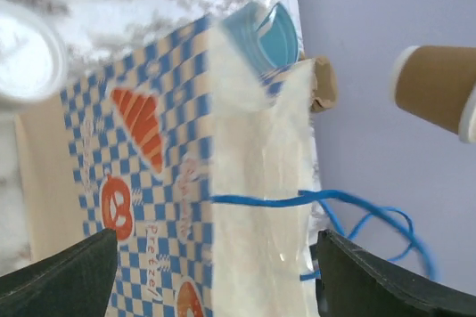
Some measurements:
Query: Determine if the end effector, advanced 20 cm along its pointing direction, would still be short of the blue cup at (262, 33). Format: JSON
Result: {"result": true}
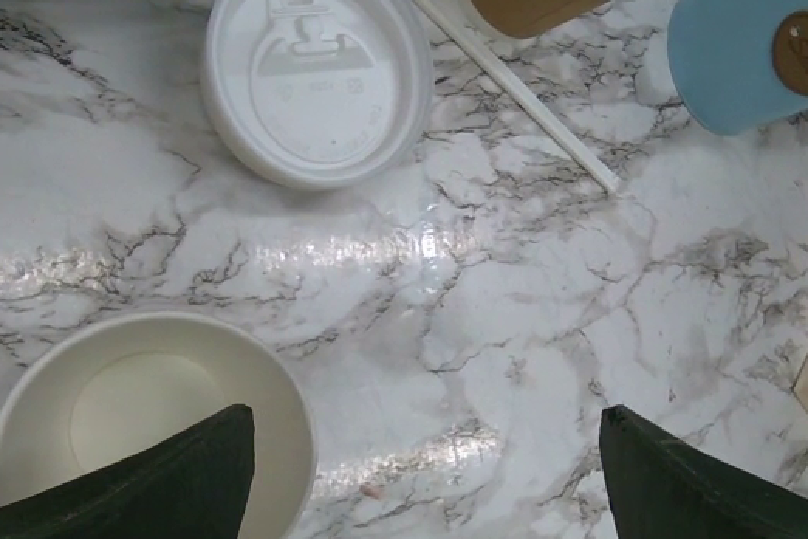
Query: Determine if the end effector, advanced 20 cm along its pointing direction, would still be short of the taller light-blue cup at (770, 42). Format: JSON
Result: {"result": true}
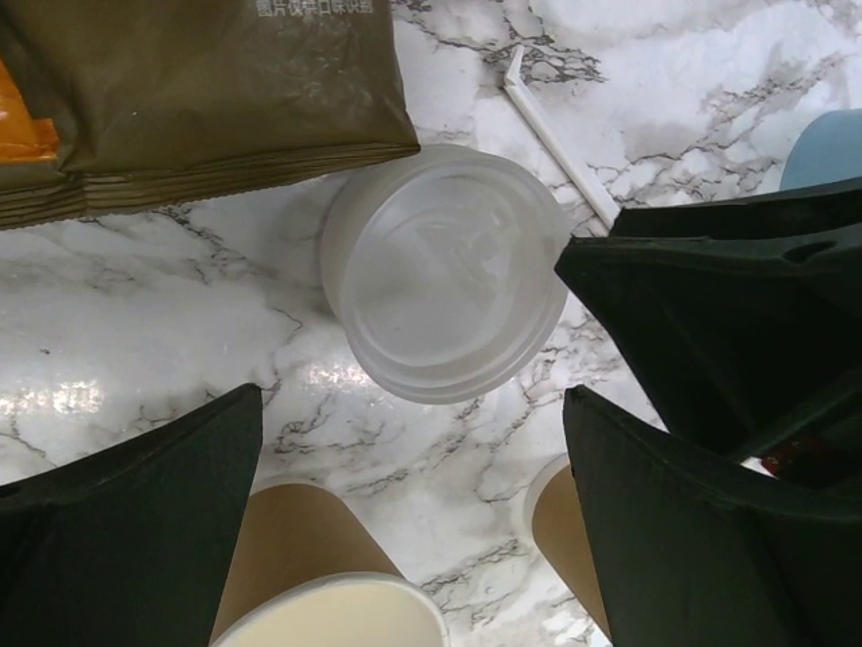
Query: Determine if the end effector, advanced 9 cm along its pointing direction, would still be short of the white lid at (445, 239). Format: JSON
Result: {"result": false}
